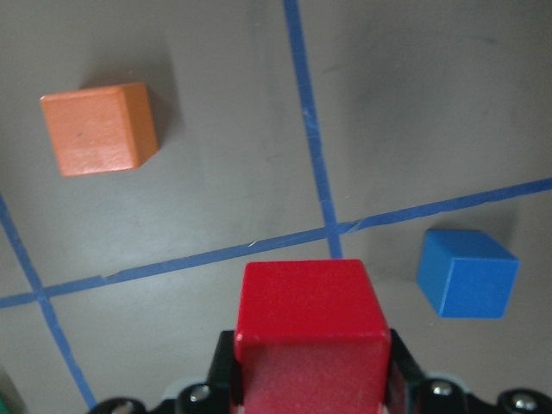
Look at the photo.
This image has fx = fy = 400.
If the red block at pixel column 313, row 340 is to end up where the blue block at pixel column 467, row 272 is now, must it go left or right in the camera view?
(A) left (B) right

(B) right

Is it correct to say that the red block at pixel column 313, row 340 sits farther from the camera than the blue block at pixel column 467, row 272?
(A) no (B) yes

(A) no

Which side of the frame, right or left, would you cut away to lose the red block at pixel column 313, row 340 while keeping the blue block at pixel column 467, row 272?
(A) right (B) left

(B) left

